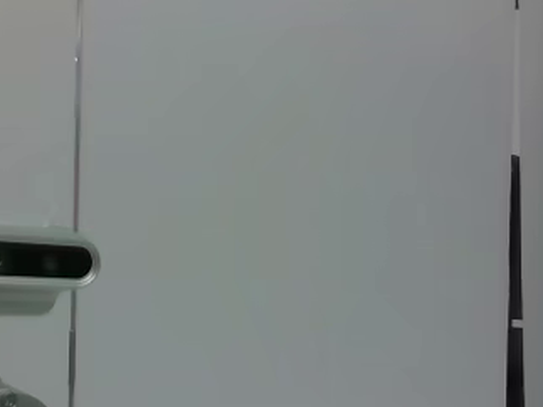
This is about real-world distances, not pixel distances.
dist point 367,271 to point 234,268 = 12.5 centimeters
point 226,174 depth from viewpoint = 87.9 centimeters
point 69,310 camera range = 82.9 centimeters
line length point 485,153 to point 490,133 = 2.0 centimeters
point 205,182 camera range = 87.3 centimeters
